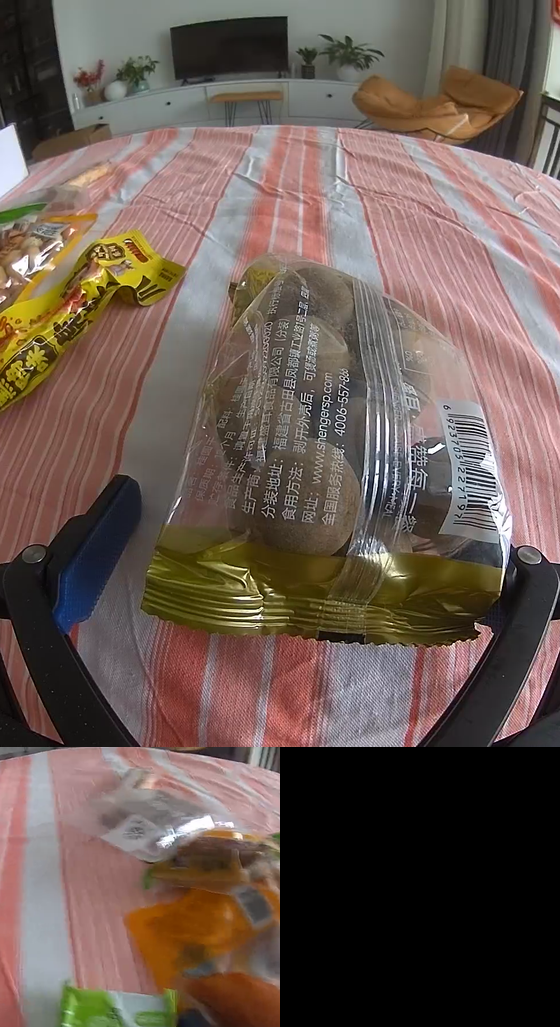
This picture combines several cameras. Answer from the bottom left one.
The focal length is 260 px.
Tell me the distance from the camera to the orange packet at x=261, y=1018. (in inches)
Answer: 3.9 inches
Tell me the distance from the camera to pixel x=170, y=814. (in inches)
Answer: 7.7 inches
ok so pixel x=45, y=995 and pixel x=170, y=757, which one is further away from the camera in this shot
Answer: Pixel x=170, y=757
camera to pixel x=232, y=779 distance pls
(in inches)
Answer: 15.2 inches
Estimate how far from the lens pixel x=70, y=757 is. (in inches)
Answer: 14.4 inches
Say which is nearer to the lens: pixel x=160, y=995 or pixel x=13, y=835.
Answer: Pixel x=160, y=995
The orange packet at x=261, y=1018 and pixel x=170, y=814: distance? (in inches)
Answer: 5.9 inches
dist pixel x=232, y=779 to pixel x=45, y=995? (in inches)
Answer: 16.2 inches
